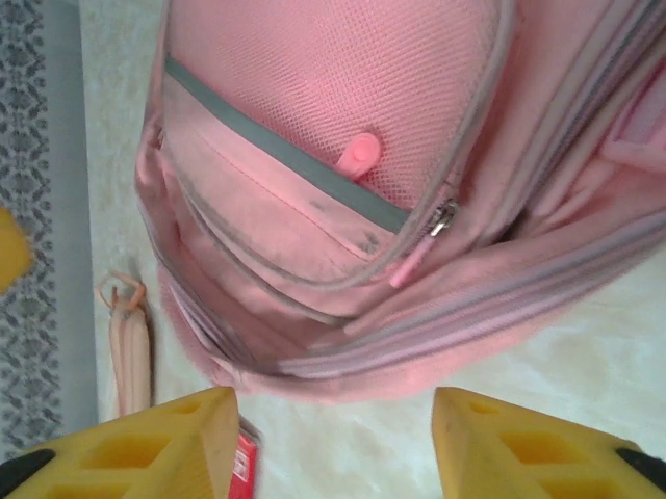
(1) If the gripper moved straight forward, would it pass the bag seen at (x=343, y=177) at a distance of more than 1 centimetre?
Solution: Yes.
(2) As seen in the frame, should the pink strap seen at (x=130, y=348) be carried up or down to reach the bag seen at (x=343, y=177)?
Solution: Up.
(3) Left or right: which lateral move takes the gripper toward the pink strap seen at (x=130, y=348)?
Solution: Left.
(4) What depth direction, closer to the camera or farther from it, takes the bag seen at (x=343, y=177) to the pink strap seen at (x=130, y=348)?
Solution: Farther.
